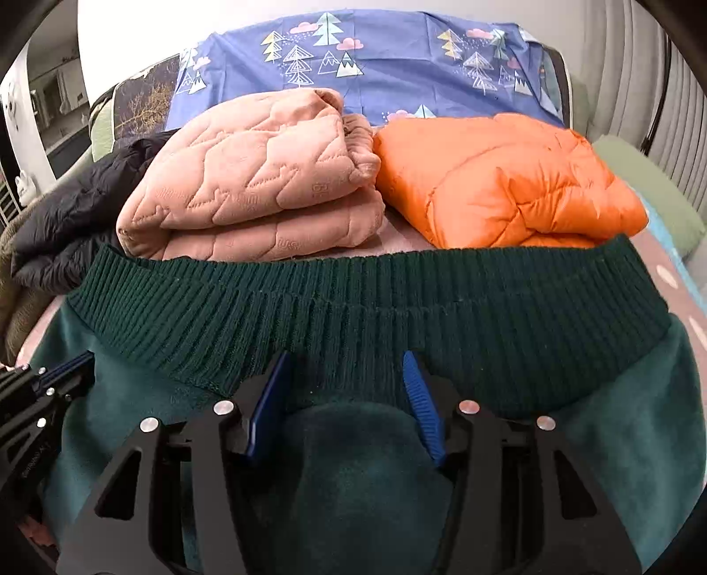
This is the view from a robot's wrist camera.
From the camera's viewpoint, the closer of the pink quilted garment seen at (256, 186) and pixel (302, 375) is pixel (302, 375).
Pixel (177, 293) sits 6 inches from the camera.
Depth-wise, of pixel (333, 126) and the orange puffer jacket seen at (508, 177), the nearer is the orange puffer jacket seen at (508, 177).
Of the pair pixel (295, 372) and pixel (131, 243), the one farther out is pixel (131, 243).
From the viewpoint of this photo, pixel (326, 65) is 26 inches away.
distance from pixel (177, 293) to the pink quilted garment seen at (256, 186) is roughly 3 inches
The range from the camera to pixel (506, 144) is 7 inches.
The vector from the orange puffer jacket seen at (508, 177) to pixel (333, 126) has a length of 5 inches.
